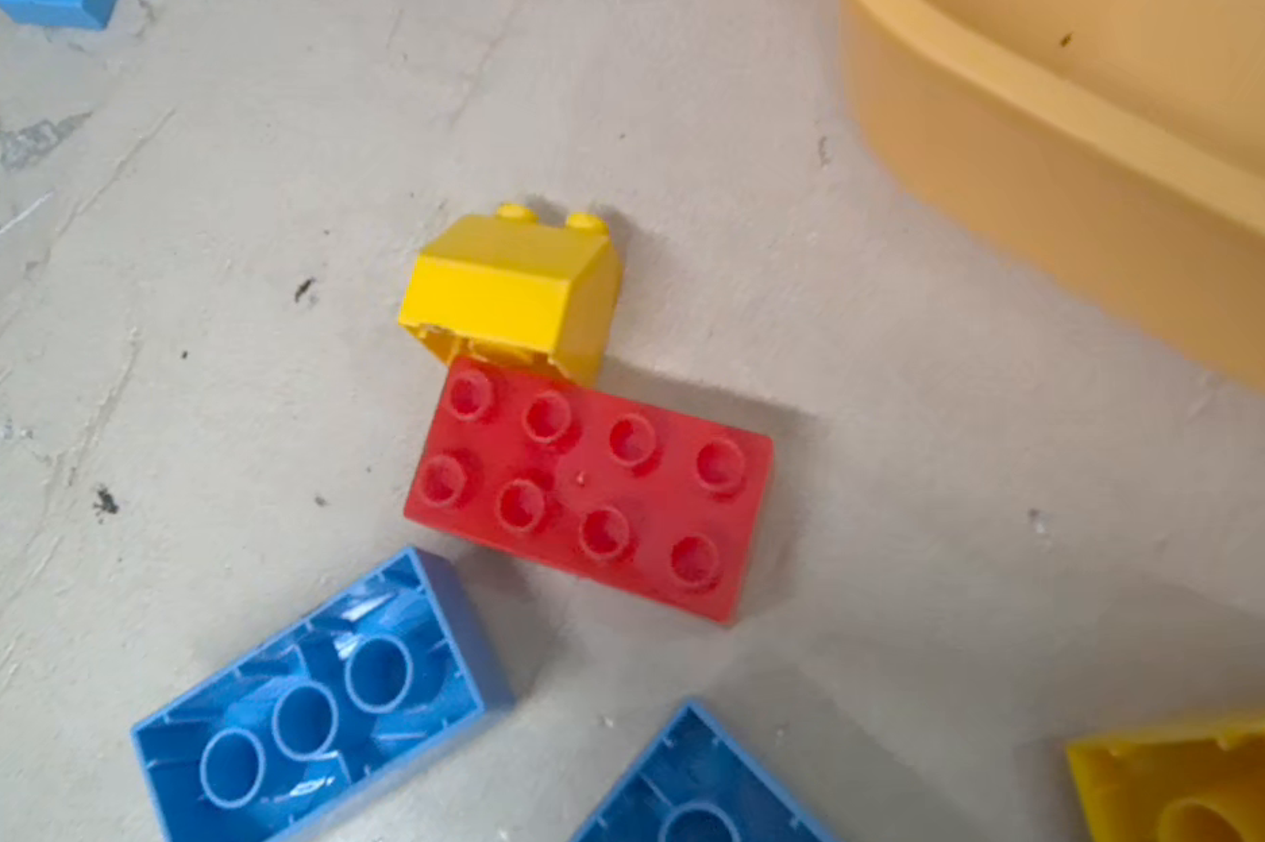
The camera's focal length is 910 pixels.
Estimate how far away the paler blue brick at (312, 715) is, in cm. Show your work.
Real span ≈ 3.1 cm
Opposite edges: (267, 644), (361, 791)
Span in the image = √((361 - 267)² + (791 - 644)²) = 174 px
Distance from the camera = focal length × real span / span in the image = 910 × 3.1 / 174 = 16.2 cm
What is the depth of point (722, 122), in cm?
19.7
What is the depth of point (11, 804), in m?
0.199
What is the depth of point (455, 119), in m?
0.214
